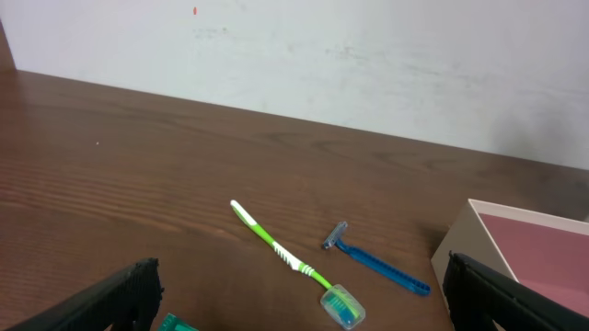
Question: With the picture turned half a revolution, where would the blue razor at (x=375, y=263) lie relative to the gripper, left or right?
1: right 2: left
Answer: 2

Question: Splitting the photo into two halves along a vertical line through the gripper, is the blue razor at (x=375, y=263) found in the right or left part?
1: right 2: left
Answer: 1

